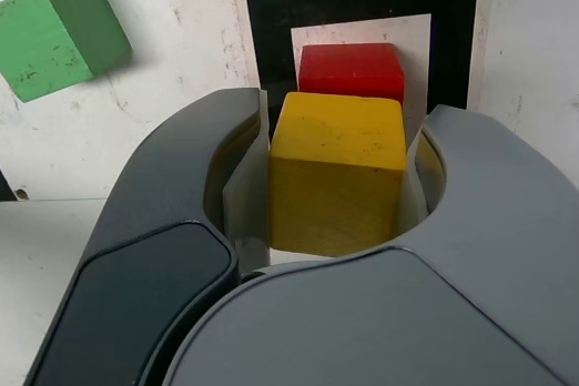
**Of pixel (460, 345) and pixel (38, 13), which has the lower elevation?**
Pixel (38, 13)

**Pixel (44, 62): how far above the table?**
41 mm

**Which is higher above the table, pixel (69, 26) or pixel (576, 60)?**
Pixel (69, 26)

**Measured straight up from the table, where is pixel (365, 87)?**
43 mm

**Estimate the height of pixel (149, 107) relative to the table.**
0 mm

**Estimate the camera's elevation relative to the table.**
199 mm

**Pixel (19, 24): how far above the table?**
41 mm

